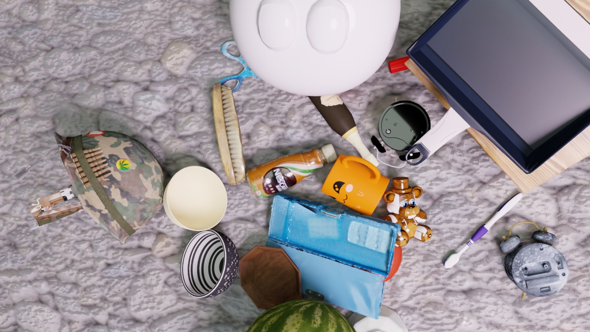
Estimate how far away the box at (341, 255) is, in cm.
74.8
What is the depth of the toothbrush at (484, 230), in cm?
74.5
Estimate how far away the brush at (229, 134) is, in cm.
79.3
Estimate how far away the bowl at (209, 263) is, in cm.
77.7
